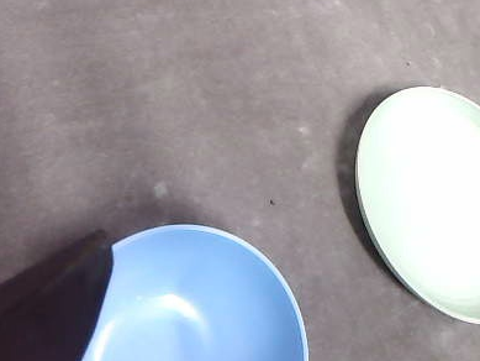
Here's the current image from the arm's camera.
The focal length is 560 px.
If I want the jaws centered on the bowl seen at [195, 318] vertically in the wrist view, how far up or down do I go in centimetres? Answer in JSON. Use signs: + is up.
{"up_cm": -16.9}

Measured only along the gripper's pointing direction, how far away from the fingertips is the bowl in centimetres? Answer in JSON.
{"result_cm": 17.1}

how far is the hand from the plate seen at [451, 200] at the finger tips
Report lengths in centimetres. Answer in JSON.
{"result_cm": 38.1}

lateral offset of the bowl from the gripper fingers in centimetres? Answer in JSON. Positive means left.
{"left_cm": 7.8}

